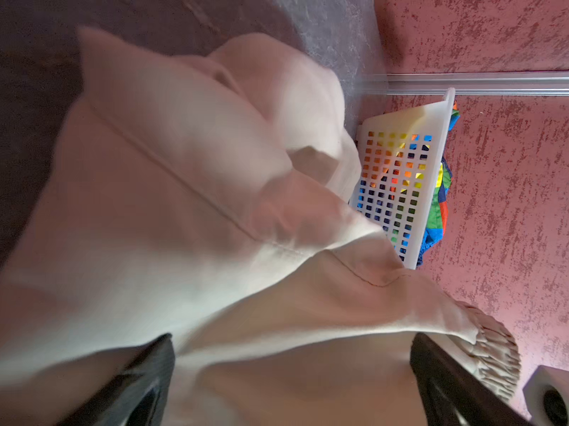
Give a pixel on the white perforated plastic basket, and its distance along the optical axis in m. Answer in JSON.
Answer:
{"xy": [411, 121], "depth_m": 0.281}

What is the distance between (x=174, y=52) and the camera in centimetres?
8.2

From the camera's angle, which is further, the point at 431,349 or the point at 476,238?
the point at 476,238

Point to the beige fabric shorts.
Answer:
(175,221)

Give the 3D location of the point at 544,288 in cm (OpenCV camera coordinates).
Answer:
(54.0, 14.7, 47.8)

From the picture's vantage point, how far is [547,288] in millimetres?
476

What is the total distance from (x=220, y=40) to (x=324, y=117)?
55 mm

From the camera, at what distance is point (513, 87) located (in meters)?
0.454

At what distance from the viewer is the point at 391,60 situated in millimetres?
478

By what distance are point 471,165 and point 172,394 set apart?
0.648 meters

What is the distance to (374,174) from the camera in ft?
1.064

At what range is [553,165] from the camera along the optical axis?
45.8cm

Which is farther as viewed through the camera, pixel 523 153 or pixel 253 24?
pixel 523 153

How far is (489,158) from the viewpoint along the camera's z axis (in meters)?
0.503

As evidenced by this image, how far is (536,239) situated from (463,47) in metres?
0.394

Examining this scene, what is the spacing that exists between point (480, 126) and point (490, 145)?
4.3cm

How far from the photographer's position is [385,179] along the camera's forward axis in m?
0.320

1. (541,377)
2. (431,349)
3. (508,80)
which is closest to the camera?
(431,349)

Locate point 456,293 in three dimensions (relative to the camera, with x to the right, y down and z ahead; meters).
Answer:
(0.406, 0.178, 0.550)
